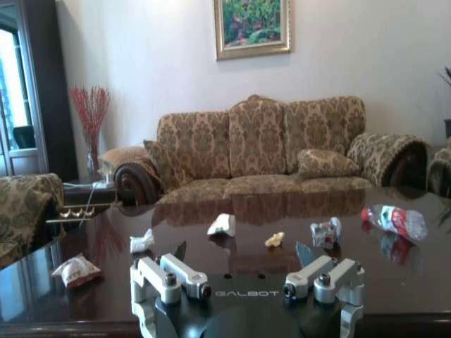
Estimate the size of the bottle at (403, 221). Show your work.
Real size ≈ 21.5 cm
Edge pixels: (361, 212), (426, 227)
Size in pixels = sqrt((426 - 361)^2 + (227 - 212)^2) = 67 px
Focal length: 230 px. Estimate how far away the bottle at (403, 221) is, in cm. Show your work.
Distance from the camera = focal length * real size / size in pixels = 230 * 21.5 / 67 = 73.8 cm
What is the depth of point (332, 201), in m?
1.10
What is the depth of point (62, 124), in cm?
257.6
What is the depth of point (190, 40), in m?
2.54
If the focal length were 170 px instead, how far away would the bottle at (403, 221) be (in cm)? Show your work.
Distance from the camera = focal length * real size / size in pixels = 170 * 21.5 / 67 = 54.6 cm
